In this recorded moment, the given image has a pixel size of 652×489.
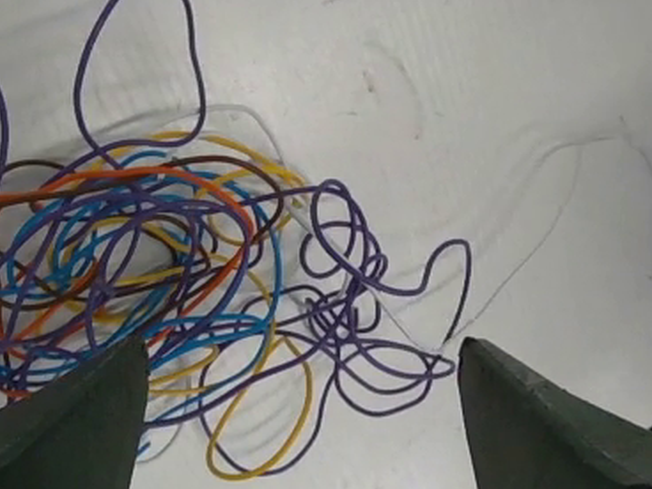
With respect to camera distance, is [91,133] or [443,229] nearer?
[91,133]

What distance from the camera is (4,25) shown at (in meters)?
0.219

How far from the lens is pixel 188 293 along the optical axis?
254 millimetres

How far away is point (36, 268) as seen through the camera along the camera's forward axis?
0.754 feet

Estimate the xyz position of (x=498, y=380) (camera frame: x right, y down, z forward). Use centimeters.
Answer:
(3.0, 2.4, 12.1)

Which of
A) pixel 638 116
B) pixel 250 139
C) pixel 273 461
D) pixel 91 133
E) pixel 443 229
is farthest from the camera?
pixel 638 116

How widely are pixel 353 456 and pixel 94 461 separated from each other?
202 millimetres

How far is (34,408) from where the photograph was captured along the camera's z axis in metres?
0.100

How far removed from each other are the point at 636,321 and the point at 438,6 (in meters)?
0.196

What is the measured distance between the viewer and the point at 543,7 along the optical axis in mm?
311

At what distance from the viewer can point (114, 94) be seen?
237mm

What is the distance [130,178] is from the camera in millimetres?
236

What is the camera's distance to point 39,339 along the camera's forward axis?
0.233 m

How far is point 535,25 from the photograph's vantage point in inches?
12.24

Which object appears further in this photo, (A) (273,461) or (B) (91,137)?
(A) (273,461)

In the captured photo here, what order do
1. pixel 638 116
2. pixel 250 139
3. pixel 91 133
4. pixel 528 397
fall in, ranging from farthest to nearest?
pixel 638 116 → pixel 250 139 → pixel 91 133 → pixel 528 397

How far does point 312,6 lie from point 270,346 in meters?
0.131

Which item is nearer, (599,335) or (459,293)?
(459,293)

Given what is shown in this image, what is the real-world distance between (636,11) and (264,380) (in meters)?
0.245

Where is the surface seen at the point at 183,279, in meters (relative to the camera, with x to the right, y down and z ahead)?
(-0.052, 0.013, 0.253)

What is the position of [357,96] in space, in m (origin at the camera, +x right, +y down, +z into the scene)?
(0.012, -0.058, 0.277)

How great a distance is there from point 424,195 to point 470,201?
0.024 meters

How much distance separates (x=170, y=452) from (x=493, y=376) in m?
0.173
